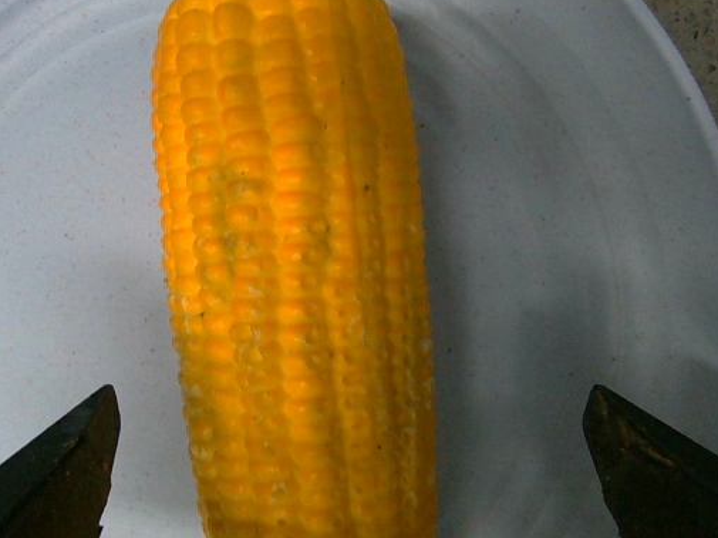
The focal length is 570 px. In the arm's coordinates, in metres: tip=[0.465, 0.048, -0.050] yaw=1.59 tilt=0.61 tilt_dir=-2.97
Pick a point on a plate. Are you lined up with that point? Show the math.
Plate: pixel (2, 288)
Spot straight below the gripper: (339, 400)
Gap right in the image ~ -0.085 m
Gap up in the image ~ 0.021 m
Image right, in the arm's axes = (cos(yaw), sin(yaw)) = (cos(1.59), sin(1.59)) = (-0.019, 1.000)
Image up, in the arm's axes = (-sin(yaw), cos(yaw)) = (-1.000, -0.019)
Move = gap right * image right + gap up * image up = -0.085 * (-0.019, 1.000) + 0.021 * (-1.000, -0.019) = (-0.019, -0.085) m
Target = tip + move = (0.465, 0.048) + (-0.019, -0.085) = (0.446, -0.037) m
Length of the move = sqrt((-0.019)**2 + (-0.085)**2) = 0.087 m
Lined up (within 0.02 m)? 0.087 >= 0.02, so no
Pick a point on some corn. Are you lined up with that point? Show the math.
Corn: pixel (286, 148)
Spot straight below the gripper: (339, 400)
Gap right in the image ~ -0.008 m
Gap up in the image ~ 0.042 m
Image right, in the arm's axes = (cos(yaw), sin(yaw)) = (cos(1.59), sin(1.59)) = (-0.019, 1.000)
Image up, in the arm's axes = (-sin(yaw), cos(yaw)) = (-1.000, -0.019)
Move = gap right * image right + gap up * image up = -0.008 * (-0.019, 1.000) + 0.042 * (-1.000, -0.019) = (-0.042, -0.009) m
Target = tip + move = (0.465, 0.048) + (-0.042, -0.009) = (0.423, 0.039) m
Length of the move = sqrt((-0.042)**2 + (-0.009)**2) = 0.043 m
Lined up (within 0.02 m)? 0.043 >= 0.02, so no
